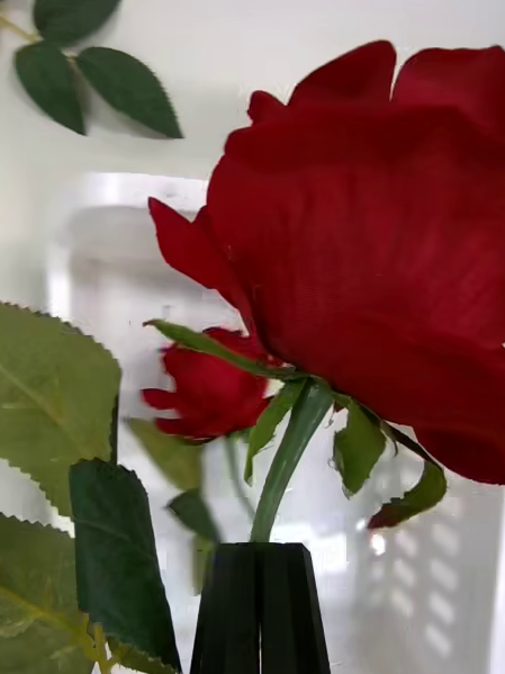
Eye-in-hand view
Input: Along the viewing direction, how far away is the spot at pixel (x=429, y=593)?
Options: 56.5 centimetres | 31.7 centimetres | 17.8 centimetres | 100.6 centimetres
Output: 31.7 centimetres
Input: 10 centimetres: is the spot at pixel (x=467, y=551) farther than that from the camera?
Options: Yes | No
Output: Yes
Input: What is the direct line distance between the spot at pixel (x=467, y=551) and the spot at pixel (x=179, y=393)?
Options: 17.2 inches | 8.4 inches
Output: 8.4 inches
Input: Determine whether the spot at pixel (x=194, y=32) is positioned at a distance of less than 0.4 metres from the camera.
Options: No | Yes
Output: Yes
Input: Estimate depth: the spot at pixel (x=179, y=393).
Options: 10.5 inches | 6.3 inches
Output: 10.5 inches
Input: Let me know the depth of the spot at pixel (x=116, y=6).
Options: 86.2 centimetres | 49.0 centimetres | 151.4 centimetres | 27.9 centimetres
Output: 27.9 centimetres
